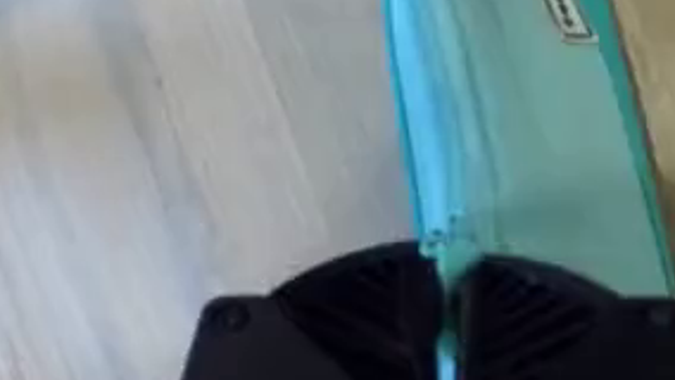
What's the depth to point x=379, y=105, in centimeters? roughly 33.1 centimeters
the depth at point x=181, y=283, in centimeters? roughly 36.4 centimeters
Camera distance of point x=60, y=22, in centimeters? roughly 38.4 centimeters
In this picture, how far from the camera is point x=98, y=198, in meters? roughly 0.378 meters
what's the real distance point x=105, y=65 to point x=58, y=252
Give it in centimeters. roughly 8.2 centimeters
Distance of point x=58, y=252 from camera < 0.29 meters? no
